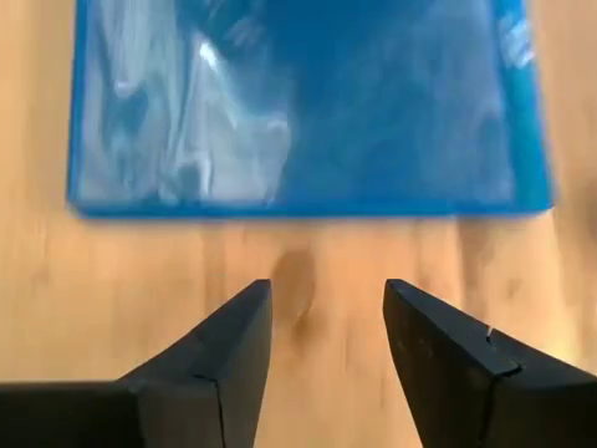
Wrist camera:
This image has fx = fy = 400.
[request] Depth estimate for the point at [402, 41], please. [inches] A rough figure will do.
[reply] 6 inches
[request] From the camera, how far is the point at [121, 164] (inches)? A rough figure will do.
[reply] 5 inches
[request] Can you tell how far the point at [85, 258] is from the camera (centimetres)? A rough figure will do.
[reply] 13 centimetres
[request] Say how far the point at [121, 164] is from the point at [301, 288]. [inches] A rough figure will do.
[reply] 3 inches
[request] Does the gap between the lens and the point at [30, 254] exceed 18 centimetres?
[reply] no
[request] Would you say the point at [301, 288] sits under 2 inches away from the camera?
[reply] no
